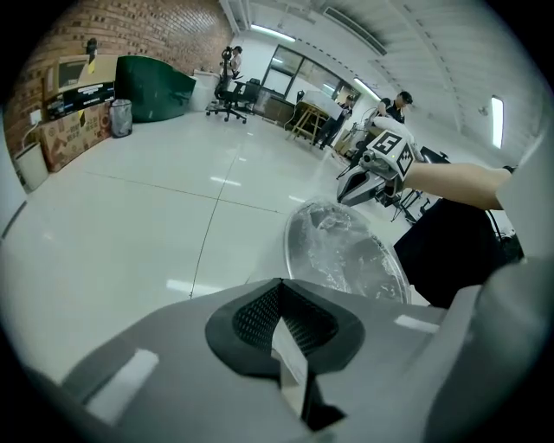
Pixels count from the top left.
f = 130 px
- Please tell me the depth of the surface at x=214, y=292 as seen from the camera. (Unit: millimeters) Answer in JSON.
- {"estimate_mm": 311}
- Estimate the camera's range to the surface at x=180, y=237. (Unit: millimeters) Answer in JSON.
- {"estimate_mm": 370}
- Which one is closer up, the surface at x=242, y=253 or the surface at x=194, y=285? Answer in JSON.
- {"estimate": "surface at x=194, y=285"}
- Is the camera more than 1000 millimetres away from the surface at x=224, y=237? Answer in JSON.
- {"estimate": false}
- Estimate the distance from the camera to the surface at x=347, y=206. (Unit: millimeters) Answer in JSON.
- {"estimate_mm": 254}
